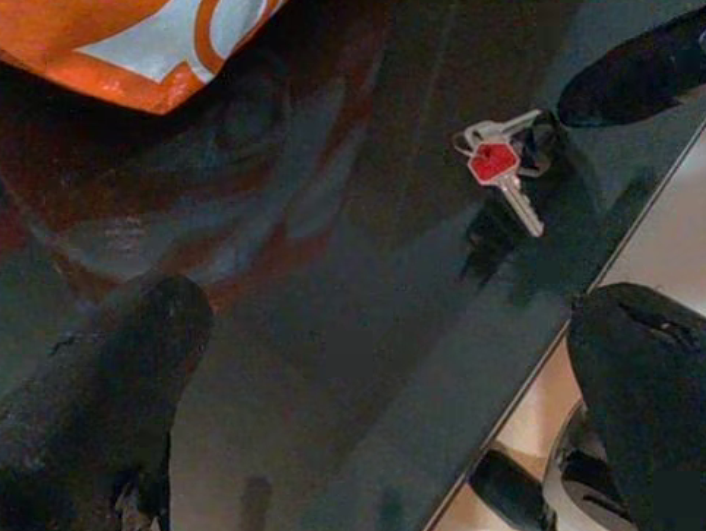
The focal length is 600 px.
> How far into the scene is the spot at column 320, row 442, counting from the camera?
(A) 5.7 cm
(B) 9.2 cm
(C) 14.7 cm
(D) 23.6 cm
D
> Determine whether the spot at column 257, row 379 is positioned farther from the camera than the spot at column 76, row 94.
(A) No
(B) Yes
A
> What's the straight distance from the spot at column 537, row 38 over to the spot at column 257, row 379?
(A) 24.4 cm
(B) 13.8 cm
A
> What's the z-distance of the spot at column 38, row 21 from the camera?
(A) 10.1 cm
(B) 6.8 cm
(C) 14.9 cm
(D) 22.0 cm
D
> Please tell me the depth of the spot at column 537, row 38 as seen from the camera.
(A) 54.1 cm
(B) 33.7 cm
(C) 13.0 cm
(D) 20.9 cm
B
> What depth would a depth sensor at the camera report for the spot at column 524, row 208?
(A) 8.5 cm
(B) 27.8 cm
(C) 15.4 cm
B
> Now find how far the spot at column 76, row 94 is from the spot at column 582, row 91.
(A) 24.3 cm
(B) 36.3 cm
A
